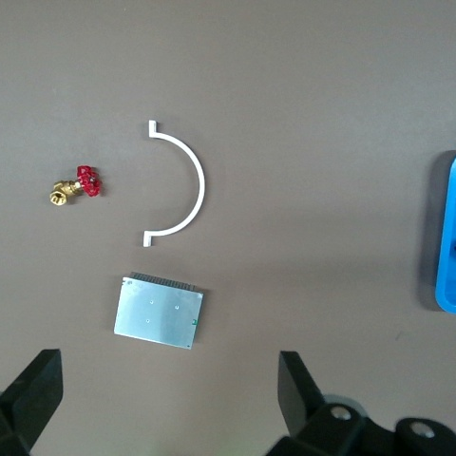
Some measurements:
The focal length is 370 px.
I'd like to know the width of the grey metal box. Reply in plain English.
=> 0.130 meters, roughly.
